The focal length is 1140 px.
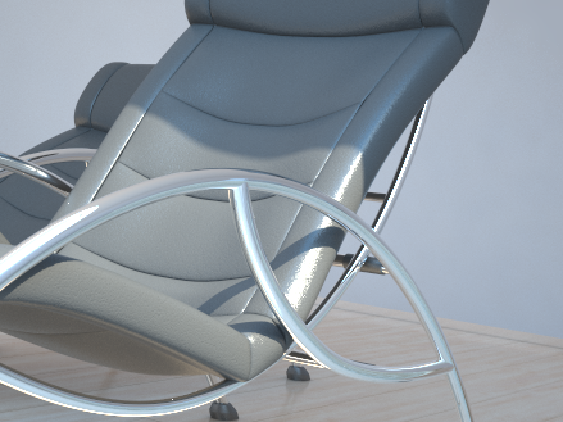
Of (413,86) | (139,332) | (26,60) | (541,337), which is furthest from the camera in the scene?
(26,60)

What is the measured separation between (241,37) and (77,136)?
47.2 inches

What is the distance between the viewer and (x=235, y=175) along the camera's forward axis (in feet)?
5.68

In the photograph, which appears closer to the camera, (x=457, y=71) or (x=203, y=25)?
(x=203, y=25)

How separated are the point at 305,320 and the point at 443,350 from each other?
1.44ft

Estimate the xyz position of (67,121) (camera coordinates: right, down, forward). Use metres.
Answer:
(-1.19, -0.50, 6.53)

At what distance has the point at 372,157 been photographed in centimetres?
211

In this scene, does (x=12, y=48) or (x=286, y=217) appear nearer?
(x=286, y=217)

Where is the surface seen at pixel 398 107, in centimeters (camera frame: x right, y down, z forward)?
(22, -20, 216)

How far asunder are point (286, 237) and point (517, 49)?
303 cm

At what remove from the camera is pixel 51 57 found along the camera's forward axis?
21.7 ft

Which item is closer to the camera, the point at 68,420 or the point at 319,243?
the point at 319,243

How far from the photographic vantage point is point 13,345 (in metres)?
3.79

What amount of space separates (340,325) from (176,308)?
3163 millimetres

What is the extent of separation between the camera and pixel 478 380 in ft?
12.4

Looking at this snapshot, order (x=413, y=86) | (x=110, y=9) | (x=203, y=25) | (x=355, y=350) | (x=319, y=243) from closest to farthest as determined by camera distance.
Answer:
(x=319, y=243), (x=413, y=86), (x=203, y=25), (x=355, y=350), (x=110, y=9)

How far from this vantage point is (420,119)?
226 centimetres

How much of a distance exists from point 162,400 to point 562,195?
3234mm

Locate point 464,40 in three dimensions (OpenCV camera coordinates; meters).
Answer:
(0.37, -0.34, 2.29)

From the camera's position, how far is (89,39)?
253 inches

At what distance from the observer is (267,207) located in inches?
84.7

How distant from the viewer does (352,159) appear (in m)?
2.09

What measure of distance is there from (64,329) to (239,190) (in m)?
0.34
